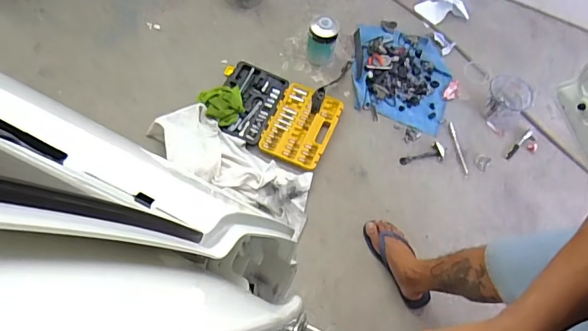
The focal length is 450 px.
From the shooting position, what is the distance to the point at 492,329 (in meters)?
0.425

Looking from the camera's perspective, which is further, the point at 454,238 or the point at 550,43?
the point at 550,43

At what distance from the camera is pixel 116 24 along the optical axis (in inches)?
64.20

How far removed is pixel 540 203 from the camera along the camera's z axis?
144.3cm

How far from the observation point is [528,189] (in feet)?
4.831

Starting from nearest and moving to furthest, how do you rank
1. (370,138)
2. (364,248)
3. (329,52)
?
(364,248)
(370,138)
(329,52)

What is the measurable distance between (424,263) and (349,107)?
0.603 m

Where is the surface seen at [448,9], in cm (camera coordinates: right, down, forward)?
(61.0, -61.1, 176.8)

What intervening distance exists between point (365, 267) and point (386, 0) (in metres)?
1.084

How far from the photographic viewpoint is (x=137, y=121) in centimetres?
150.6

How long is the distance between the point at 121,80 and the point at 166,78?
146 millimetres

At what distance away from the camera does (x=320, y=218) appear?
1.365 meters

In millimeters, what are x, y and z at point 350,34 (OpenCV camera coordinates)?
(215, -495, 1706)

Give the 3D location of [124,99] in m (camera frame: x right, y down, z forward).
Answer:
(-0.568, -0.221, 1.516)

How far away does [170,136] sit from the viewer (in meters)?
1.379

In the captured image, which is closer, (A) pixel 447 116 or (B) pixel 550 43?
(A) pixel 447 116

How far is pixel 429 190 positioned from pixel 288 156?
460 mm

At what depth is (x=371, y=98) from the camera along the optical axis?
158.7 cm

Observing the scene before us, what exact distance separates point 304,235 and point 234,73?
2.035 ft

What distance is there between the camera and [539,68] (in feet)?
5.642

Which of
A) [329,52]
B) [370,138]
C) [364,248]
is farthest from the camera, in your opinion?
[329,52]

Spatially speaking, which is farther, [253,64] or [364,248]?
[253,64]

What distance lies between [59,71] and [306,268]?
1.005 m
